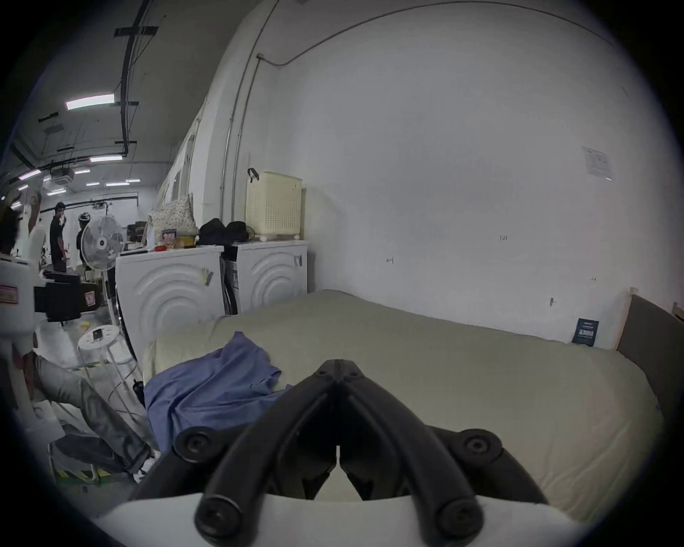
Which is closer: the spot at <481, 379>, the spot at <408, 251>? Reply in plain English.
From the camera's viewpoint, the closer of the spot at <481, 379> and the spot at <408, 251> is the spot at <481, 379>.
Which is closer: the spot at <376, 266>, the spot at <361, 311>? Reply in plain English.
From the camera's viewpoint, the closer of the spot at <376, 266> and the spot at <361, 311> is the spot at <361, 311>.
Which is closer: the spot at <302, 308>, the spot at <293, 288>? Reply in plain English.
From the camera's viewpoint, the closer of the spot at <302, 308> and the spot at <293, 288> is the spot at <302, 308>.
Is the spot at <418, 241> out past 200 centimeters from the camera? Write 1 for yes and 0 for no.
0
Estimate the distance that separates the spot at <418, 241> and the spot at <302, 308>. Reply in plain English.
The straight-line distance between the spot at <418, 241> and the spot at <302, 308> is 74 centimeters.
Say how far the spot at <408, 251> is from the spot at <361, 311>. Reply in plain English.
The spot at <408, 251> and the spot at <361, 311> sit about 44 centimeters from each other.
Find the real distance, not the image one, between the spot at <481, 379> and the spot at <376, 266>. Reply in plain English.
The distance from the spot at <481, 379> to the spot at <376, 266> is 90 centimeters.
